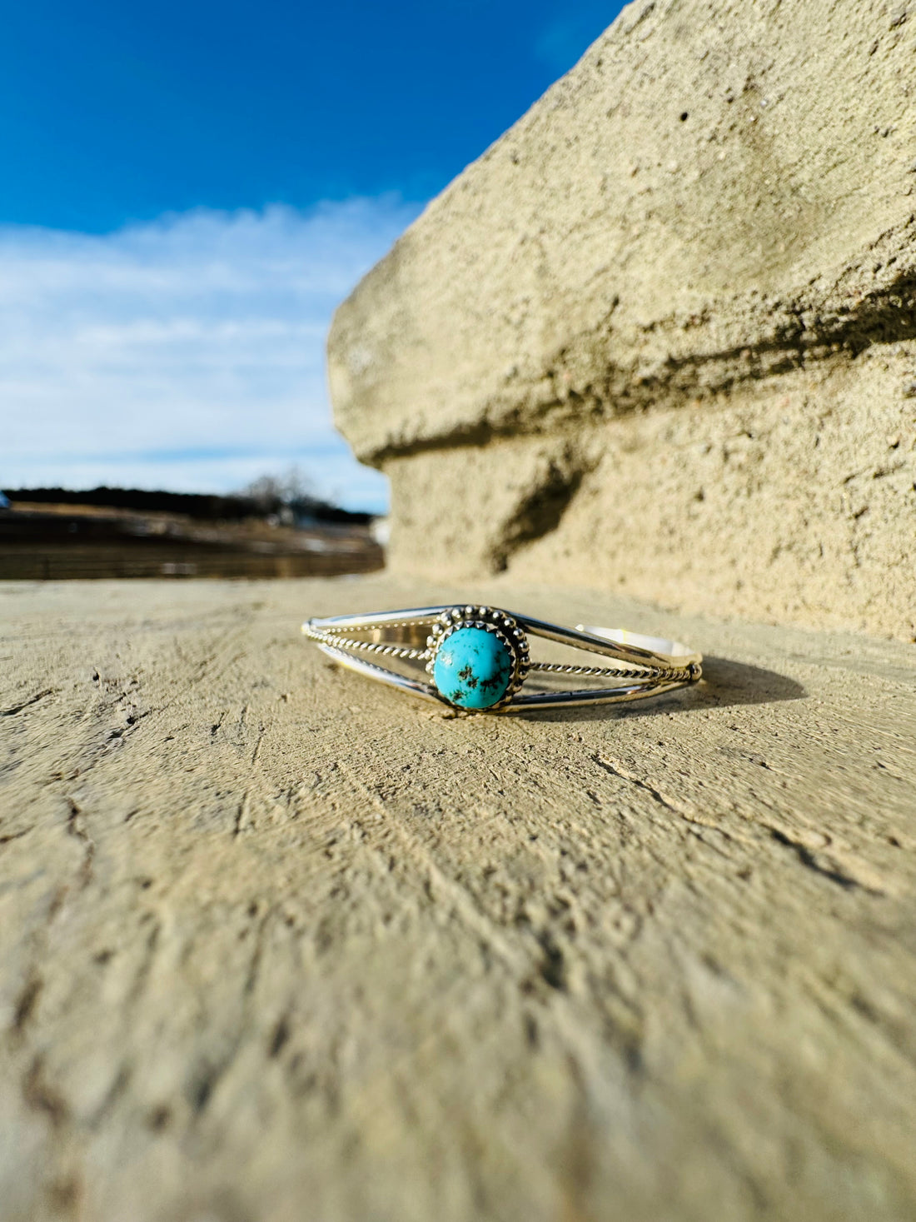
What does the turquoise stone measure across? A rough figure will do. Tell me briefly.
Approximately 1 cm.
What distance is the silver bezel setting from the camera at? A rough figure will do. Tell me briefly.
Roughly 11 cm.
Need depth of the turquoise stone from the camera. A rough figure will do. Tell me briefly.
Estimated at 10 cm.
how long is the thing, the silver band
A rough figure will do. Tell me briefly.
Best guess, 6 cm.
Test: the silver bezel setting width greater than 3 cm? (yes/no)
No
